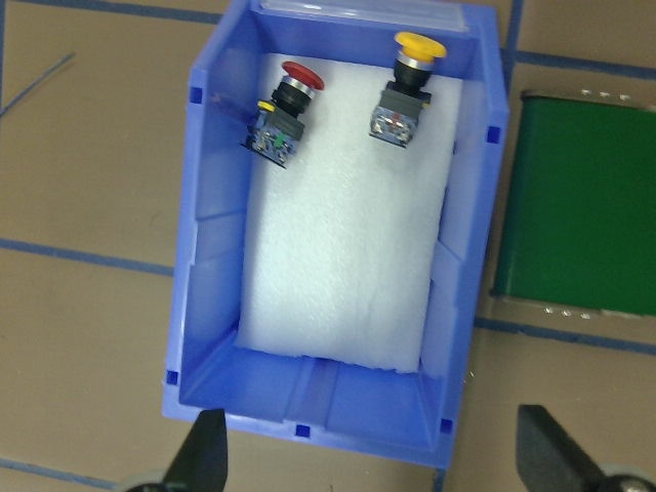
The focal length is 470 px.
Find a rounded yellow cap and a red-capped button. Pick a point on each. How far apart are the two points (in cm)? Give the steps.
Rounded yellow cap: pixel (420, 48), depth ≈ 35.1 cm
Red-capped button: pixel (299, 72), depth ≈ 37.4 cm
Gap across the image ≈ 9.2 cm
Depth gap = 37.4 − 35.1 = 2.3 cm
Distance = √(gap across the image² + depth gap²) = √(9.2² + 2.3²) = 9.5 cm
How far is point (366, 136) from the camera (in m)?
0.40
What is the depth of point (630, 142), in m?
0.36
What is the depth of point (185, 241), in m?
0.33
